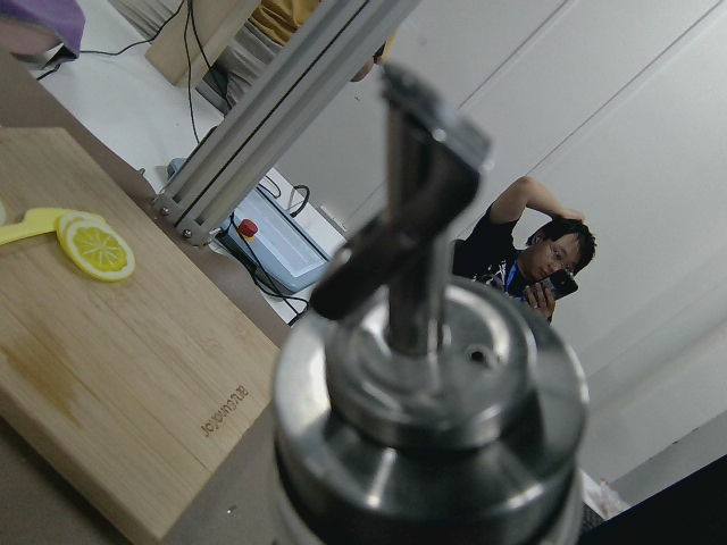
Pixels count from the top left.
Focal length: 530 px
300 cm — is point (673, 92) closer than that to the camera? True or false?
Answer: true
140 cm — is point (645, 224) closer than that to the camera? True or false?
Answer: false
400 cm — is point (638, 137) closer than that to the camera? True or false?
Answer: true
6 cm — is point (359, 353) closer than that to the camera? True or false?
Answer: false
